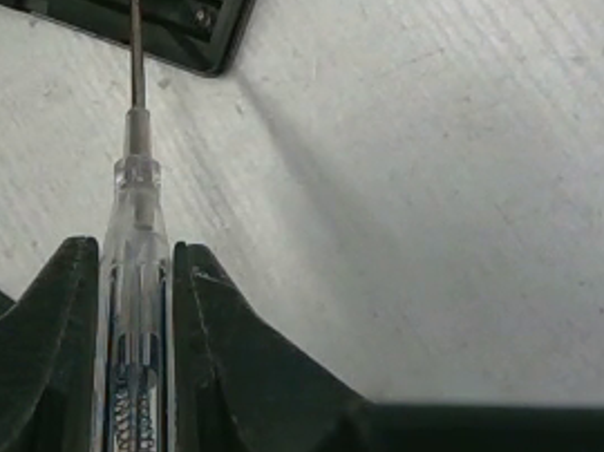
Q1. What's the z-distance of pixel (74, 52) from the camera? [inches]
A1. It's about 8.6 in away.

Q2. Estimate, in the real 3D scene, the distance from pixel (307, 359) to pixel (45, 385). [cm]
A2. Close to 2.8 cm.

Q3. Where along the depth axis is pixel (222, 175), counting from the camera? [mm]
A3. That's 215 mm.

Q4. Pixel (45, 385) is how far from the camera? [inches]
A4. I'd say 3.3 in.

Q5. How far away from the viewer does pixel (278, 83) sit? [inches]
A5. It's roughly 8.3 in from the lens.

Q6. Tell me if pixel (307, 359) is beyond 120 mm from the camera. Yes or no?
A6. no

